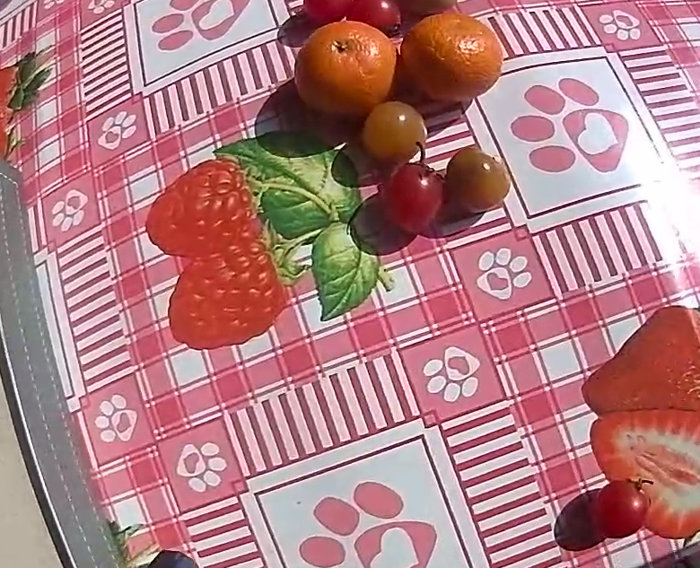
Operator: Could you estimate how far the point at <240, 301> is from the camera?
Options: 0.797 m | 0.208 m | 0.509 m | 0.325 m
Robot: 0.208 m
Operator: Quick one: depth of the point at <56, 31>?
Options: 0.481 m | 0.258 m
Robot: 0.258 m
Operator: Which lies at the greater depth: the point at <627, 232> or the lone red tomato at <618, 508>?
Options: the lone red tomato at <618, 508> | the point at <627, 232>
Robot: the point at <627, 232>
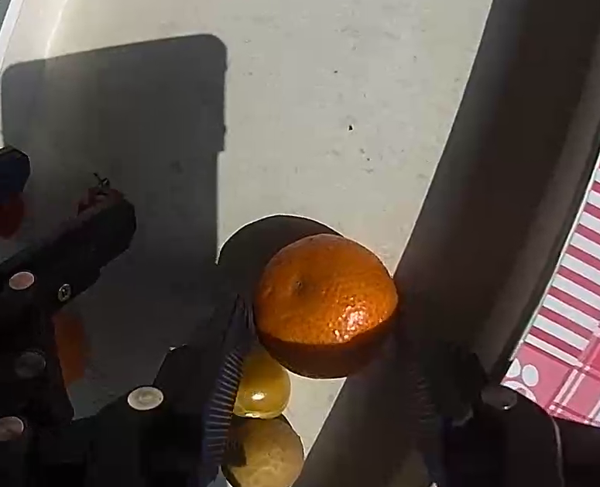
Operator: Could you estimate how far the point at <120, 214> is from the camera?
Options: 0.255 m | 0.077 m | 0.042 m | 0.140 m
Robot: 0.140 m
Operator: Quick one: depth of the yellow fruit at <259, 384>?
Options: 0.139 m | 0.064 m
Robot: 0.139 m
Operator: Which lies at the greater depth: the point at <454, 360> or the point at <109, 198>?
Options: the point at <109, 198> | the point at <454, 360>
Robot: the point at <109, 198>
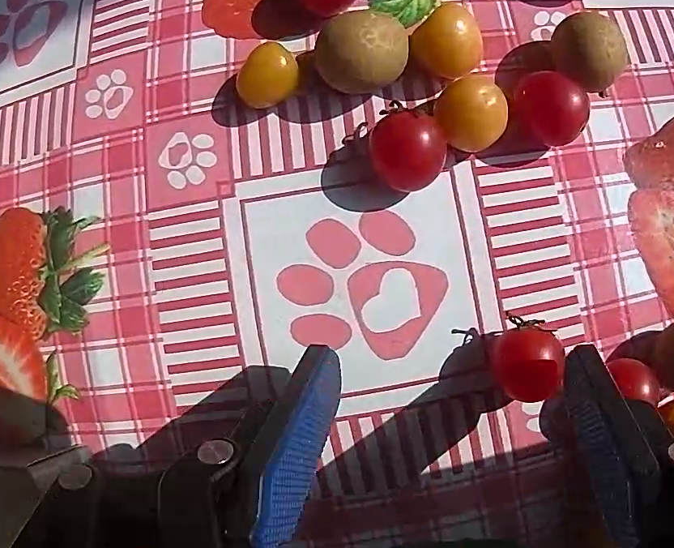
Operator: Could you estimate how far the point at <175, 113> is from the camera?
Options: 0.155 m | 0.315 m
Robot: 0.155 m
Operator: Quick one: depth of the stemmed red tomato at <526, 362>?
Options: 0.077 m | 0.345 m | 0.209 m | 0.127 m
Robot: 0.127 m
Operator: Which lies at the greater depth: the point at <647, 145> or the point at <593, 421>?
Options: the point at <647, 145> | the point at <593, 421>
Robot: the point at <647, 145>
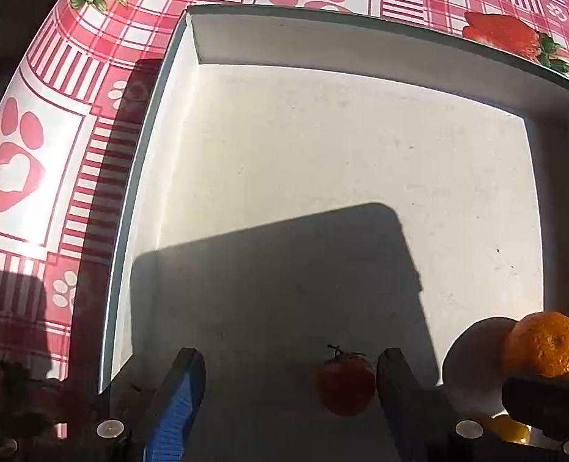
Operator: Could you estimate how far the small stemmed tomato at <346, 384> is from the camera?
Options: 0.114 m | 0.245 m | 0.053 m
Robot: 0.114 m
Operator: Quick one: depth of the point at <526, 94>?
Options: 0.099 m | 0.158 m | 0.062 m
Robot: 0.158 m
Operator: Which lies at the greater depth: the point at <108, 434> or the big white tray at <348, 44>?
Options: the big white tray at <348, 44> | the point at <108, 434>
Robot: the big white tray at <348, 44>
